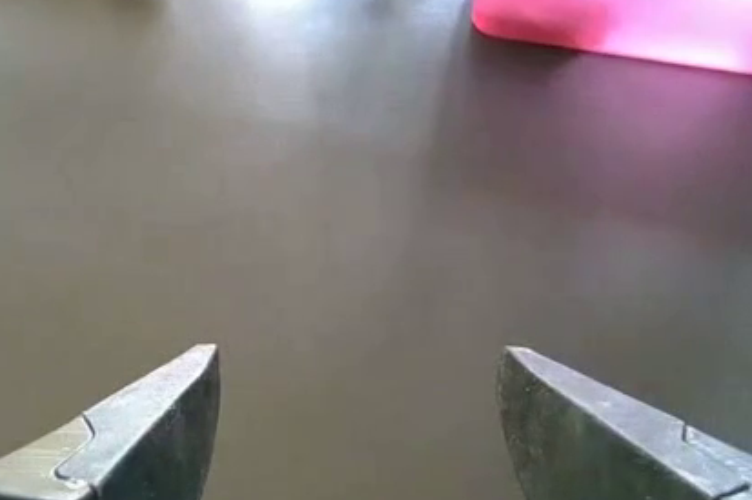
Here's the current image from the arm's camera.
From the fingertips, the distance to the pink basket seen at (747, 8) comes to 39.4 centimeters.
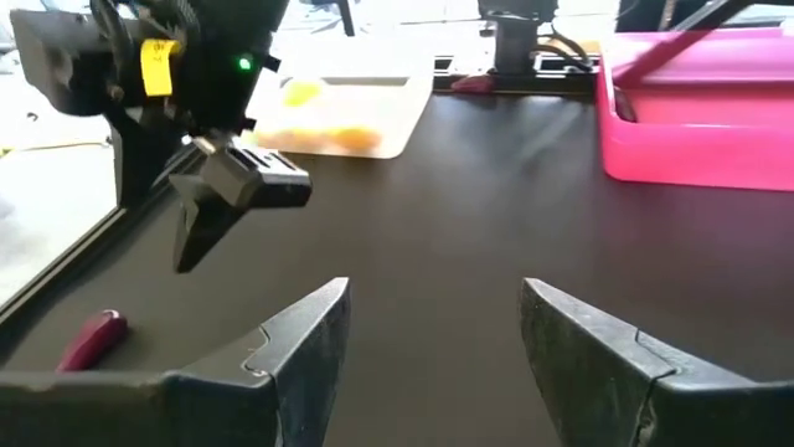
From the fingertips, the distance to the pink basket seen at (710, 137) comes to 33.0 centimeters.
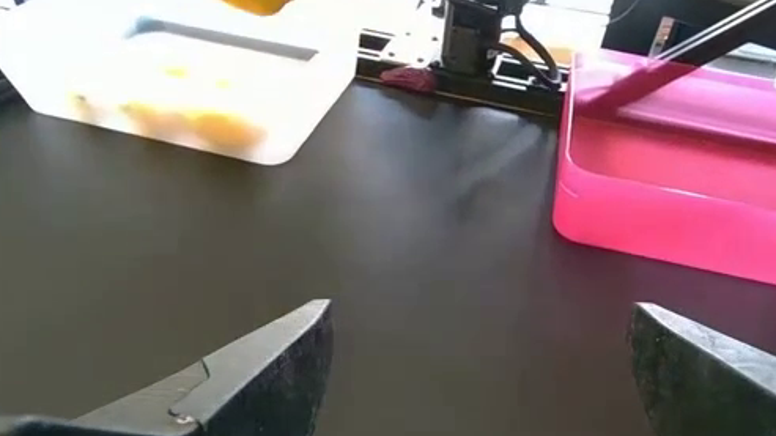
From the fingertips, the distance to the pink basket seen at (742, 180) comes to 42.2 centimeters.
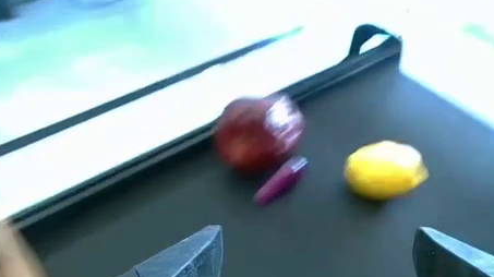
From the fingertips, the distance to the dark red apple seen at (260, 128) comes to 23.1 centimeters.
